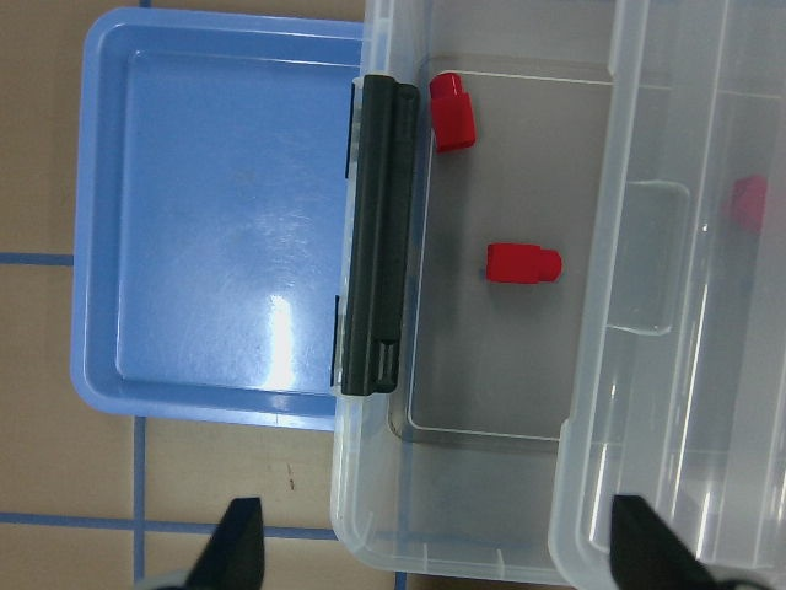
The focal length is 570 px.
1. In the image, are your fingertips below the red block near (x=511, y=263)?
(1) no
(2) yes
(2) yes
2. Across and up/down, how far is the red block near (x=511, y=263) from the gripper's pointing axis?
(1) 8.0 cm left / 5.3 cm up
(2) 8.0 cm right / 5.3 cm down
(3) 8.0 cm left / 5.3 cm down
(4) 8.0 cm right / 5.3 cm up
(4) 8.0 cm right / 5.3 cm up
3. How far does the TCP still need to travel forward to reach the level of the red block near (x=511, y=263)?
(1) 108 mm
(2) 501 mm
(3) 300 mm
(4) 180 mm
(3) 300 mm
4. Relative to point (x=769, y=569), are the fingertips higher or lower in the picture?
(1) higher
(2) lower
(1) higher
